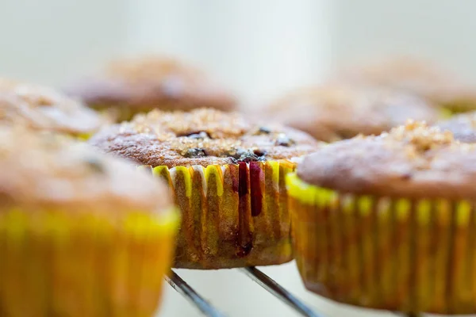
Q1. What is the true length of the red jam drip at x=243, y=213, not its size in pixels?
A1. 2.8 cm, roughly.

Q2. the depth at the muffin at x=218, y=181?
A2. It's about 29.6 cm away.

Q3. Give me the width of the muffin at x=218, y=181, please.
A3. Maybe 6.2 cm.

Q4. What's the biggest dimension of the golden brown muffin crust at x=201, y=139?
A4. Roughly 7.2 cm.

